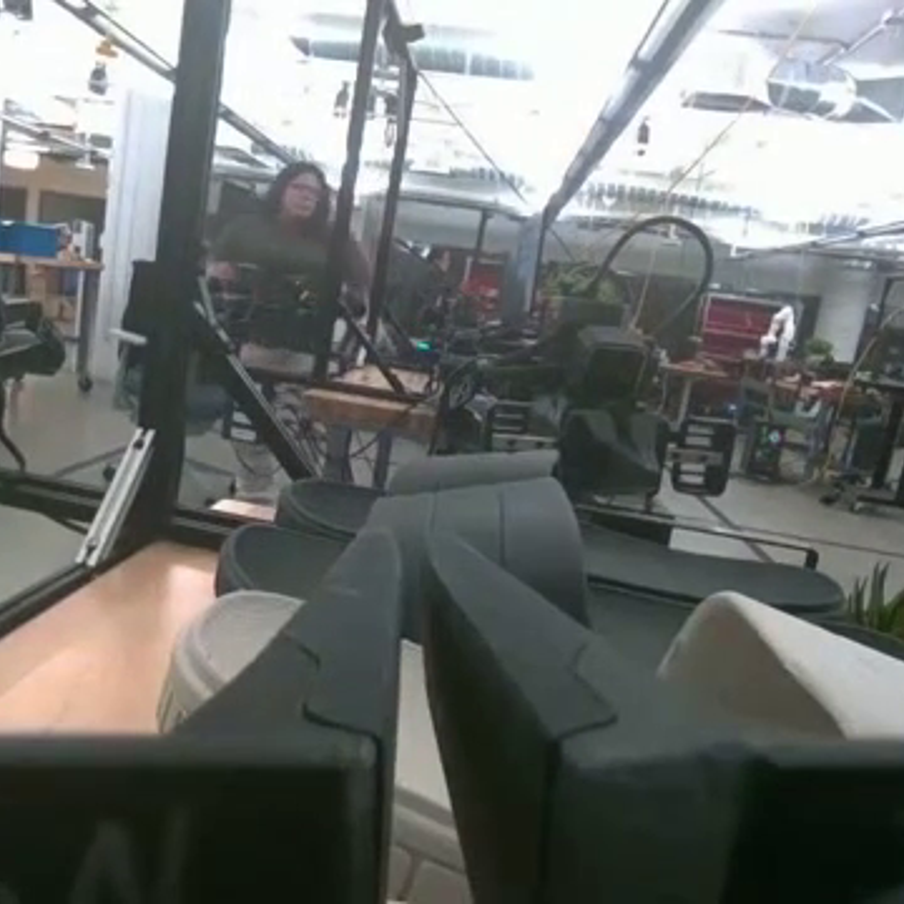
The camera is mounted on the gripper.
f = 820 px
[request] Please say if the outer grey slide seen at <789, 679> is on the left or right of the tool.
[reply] right
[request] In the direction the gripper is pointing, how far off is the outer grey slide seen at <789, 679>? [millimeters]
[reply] roughly 58 mm
